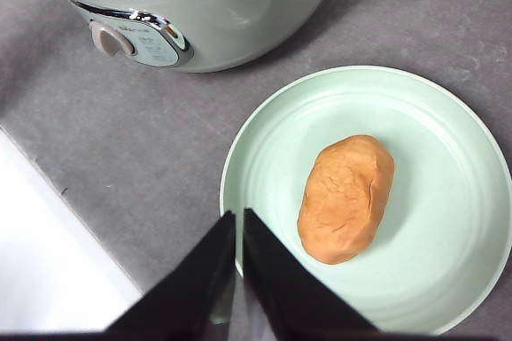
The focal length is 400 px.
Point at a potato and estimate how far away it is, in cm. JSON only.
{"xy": [345, 197], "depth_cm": 26.3}
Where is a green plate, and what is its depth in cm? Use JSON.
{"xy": [443, 112], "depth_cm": 29.5}
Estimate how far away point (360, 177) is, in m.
0.26
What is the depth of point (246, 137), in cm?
32.9
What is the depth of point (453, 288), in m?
0.26
